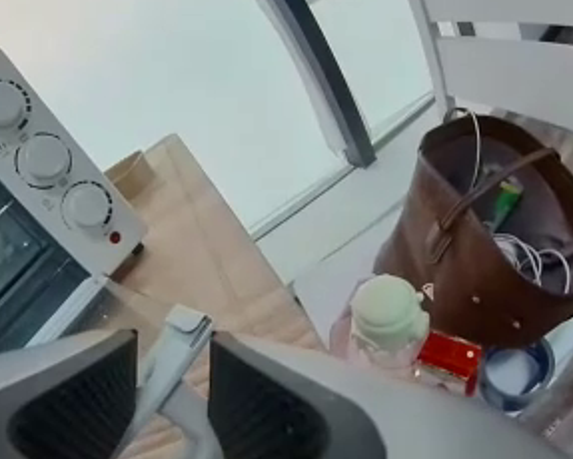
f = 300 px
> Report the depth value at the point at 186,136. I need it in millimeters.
About 1036 millimeters.
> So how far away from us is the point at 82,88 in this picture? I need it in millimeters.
Looks like 782 millimeters.
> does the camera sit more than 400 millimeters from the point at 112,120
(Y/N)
Y
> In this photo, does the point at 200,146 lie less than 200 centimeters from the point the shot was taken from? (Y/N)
Y
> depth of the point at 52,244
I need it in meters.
Maybe 0.235 meters.
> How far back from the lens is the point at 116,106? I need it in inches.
That's 34.1 inches.
